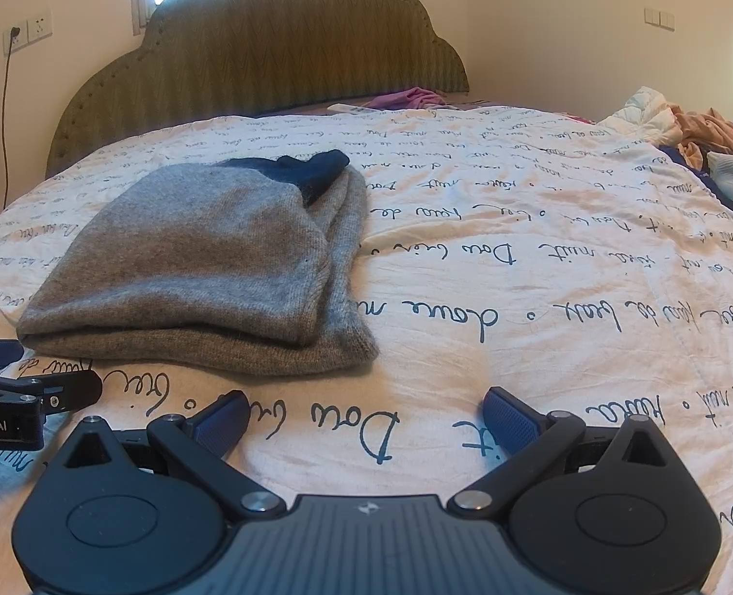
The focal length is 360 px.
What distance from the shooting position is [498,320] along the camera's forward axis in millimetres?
174

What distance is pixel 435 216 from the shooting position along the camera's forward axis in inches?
10.60

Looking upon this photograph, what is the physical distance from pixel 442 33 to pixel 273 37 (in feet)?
3.497

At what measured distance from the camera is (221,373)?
149 millimetres

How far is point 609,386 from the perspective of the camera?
130 millimetres

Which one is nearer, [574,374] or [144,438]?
[144,438]

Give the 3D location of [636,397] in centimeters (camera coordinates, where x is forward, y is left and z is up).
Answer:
(12.3, -11.9, -4.3)

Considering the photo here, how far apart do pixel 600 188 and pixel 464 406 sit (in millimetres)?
366

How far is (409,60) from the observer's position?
1.469 meters

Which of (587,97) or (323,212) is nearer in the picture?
(323,212)

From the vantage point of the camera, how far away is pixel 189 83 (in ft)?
2.941

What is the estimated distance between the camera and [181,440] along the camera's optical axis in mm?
71

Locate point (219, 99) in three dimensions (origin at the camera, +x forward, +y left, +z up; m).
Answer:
(0.998, 0.484, 0.656)

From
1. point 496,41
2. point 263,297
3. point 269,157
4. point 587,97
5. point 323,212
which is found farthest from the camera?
point 496,41

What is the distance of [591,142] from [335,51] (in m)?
1.134

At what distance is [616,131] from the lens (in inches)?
21.96

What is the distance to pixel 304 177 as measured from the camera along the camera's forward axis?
9.74 inches

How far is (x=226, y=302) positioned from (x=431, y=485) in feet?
0.361

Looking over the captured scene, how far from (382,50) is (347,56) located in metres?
0.212

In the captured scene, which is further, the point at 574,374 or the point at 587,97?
the point at 587,97

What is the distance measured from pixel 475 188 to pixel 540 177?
9.6cm

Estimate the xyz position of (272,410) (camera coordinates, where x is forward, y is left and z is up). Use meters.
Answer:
(0.135, 0.037, -0.044)

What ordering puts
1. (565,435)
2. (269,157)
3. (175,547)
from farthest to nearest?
(269,157) > (565,435) > (175,547)
